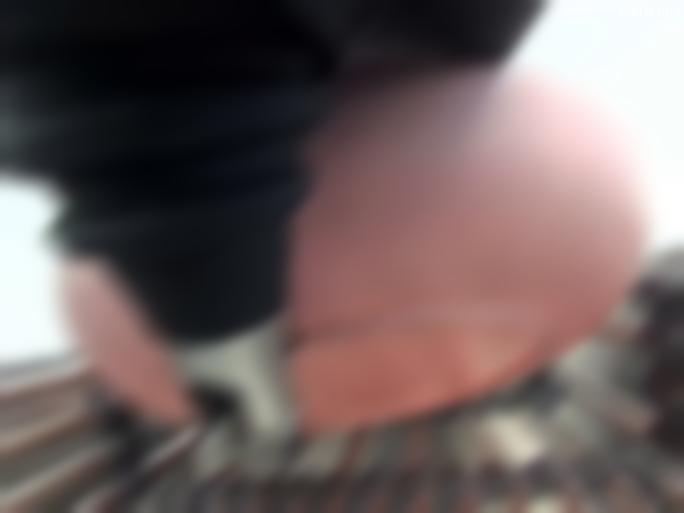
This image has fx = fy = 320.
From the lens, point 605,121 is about 77mm away.
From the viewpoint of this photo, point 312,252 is 84mm away.
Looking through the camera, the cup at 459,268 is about 84mm away.
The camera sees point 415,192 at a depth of 81mm.
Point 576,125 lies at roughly 72mm from the camera.
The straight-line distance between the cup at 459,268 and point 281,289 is 48mm.
